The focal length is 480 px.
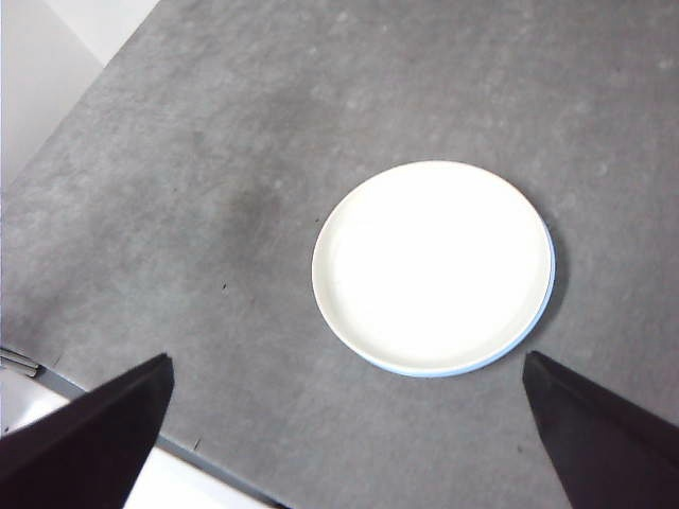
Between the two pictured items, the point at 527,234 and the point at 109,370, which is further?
the point at 109,370

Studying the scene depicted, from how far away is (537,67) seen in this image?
51.2 centimetres

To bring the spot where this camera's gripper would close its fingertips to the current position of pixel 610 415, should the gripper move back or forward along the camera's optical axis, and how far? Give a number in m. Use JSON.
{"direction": "back", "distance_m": 0.035}

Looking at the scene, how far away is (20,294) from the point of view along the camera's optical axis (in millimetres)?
604

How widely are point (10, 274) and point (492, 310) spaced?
0.610 metres

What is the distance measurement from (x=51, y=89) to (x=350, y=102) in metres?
1.158

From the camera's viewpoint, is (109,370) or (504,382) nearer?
(504,382)

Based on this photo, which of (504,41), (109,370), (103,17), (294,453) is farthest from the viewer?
(103,17)

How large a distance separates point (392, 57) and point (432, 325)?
0.357 m

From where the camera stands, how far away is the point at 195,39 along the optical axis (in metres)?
0.767

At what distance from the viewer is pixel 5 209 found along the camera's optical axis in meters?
0.707

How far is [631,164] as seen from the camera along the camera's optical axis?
42.4 centimetres

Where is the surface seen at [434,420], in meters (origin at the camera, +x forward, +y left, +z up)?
(0.375, -0.068, -0.131)

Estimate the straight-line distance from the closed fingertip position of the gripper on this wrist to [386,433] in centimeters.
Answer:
28.4

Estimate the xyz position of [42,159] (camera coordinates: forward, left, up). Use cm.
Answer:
(74.0, 47.0, 14.4)

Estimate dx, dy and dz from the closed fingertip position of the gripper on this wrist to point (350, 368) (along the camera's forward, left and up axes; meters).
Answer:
(0.294, -0.001, -0.071)

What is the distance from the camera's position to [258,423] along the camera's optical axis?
0.420m

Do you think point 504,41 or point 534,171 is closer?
point 534,171

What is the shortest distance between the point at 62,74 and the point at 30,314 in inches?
41.43

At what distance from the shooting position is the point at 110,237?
0.601m

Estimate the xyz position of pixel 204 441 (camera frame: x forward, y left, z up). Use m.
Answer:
(0.428, 0.128, -0.168)

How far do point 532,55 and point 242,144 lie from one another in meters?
0.352

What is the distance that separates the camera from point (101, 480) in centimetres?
9.4

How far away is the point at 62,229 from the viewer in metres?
0.640

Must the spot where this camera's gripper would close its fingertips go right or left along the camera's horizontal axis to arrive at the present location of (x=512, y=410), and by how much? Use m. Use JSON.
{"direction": "right", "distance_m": 0.123}

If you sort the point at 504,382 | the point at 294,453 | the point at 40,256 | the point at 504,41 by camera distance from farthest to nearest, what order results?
the point at 40,256, the point at 504,41, the point at 294,453, the point at 504,382

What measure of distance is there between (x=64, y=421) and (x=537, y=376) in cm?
10.0
